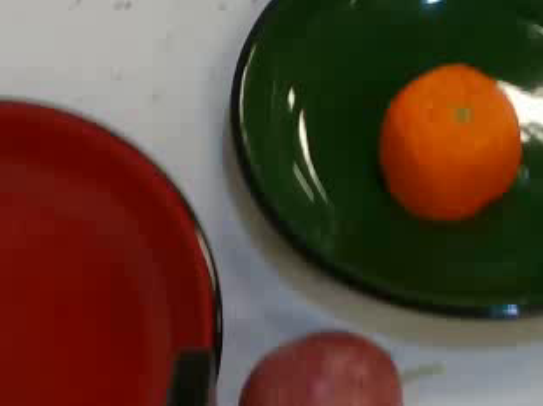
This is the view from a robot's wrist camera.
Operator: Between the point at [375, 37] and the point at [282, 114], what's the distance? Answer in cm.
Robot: 7.0 centimeters
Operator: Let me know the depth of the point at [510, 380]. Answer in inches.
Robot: 18.1 inches
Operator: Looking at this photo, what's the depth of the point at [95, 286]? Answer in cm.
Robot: 48.8 centimeters
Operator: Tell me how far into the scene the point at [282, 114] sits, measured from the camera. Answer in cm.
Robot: 52.6 centimeters
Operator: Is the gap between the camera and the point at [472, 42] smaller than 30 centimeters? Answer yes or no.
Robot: No
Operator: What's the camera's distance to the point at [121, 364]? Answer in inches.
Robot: 18.5 inches
